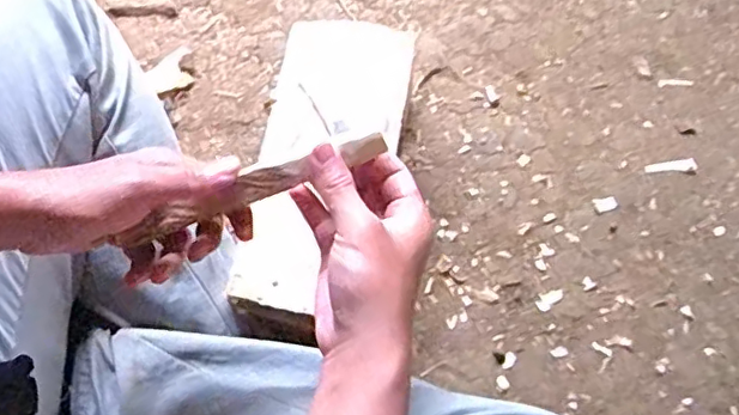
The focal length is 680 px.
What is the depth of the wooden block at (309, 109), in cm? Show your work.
Opposite edges: (358, 22), (284, 340)
Physical size ≈ 29.0 cm
Size in the image = √((358 - 284)² + (340 - 22)²) = 326 px
Distance from the camera = focal length × physical size / size in the image = 680 × 29.0 / 326 = 60.5 cm
